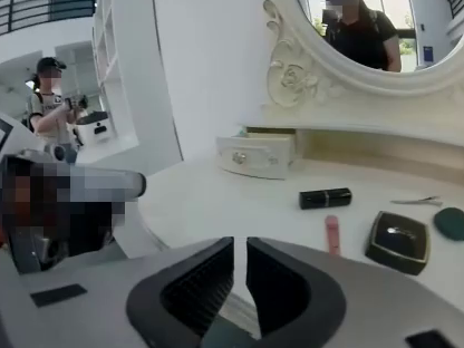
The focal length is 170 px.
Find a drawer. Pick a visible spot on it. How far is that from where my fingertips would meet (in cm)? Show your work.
Where the fingertips would meet: pixel (229, 231), depth ≈ 10.7 cm
Drawer: pixel (266, 157), depth ≈ 30.3 cm
Ahead = object depth - fingertip depth = 30.3 - 10.7 = 19.6 cm
Right of the fingertips ≈ 5.5 cm
Down from the fingertips ≈ -4.3 cm
Distance = √(ahead² + right² + down²) = √(19.6² + 5.5² + (-4.3)²) = 20.8 cm
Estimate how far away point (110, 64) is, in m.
0.82
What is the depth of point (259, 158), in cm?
31.0
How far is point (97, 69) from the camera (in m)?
1.13
